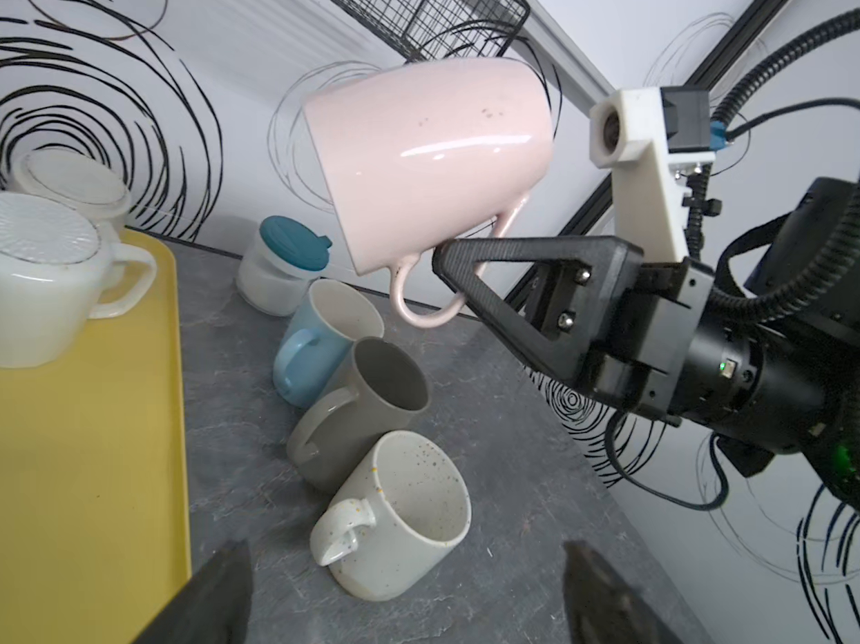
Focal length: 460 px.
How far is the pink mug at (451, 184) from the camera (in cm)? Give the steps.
Physical size ≈ 10.0 cm
Edge pixels: (338, 221), (551, 152)
Size in the image = √((551 − 338)² + (221 − 152)²) = 224 px
Depth = focal length × physical size / size in the image = 460 × 10.0 / 224 = 20.5 cm
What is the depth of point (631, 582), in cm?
58.0
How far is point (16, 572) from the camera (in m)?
0.250
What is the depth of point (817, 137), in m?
0.659
